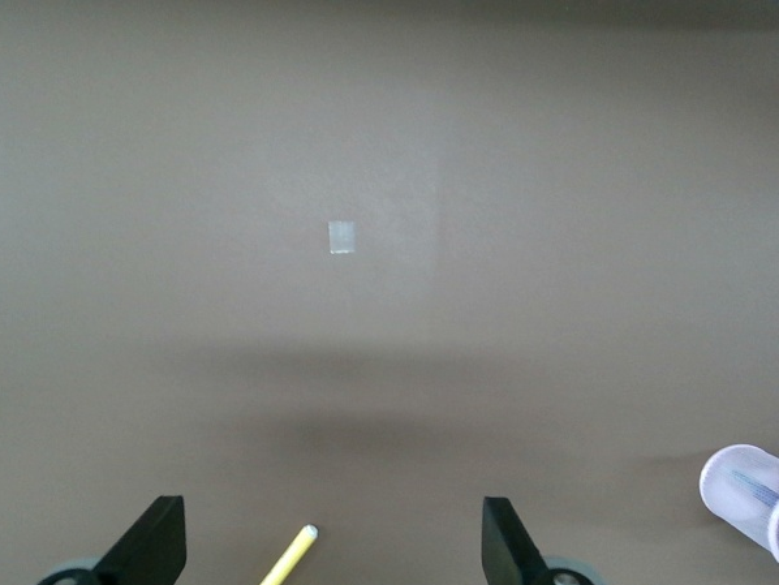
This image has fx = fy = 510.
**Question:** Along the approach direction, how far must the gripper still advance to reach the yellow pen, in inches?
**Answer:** 13.1 in

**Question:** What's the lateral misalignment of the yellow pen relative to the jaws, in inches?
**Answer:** 2.2 in to the left

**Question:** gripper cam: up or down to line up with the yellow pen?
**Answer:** down

